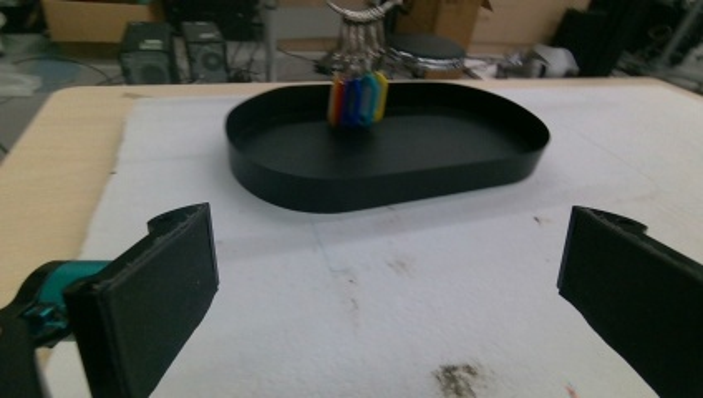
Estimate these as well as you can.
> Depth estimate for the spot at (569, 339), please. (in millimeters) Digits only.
198
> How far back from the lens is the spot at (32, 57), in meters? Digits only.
1.990
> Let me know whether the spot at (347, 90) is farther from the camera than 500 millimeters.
No
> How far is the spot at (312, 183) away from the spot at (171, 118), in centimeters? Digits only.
18.8
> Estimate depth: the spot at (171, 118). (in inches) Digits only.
13.3
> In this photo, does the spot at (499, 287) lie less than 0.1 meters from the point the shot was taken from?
No
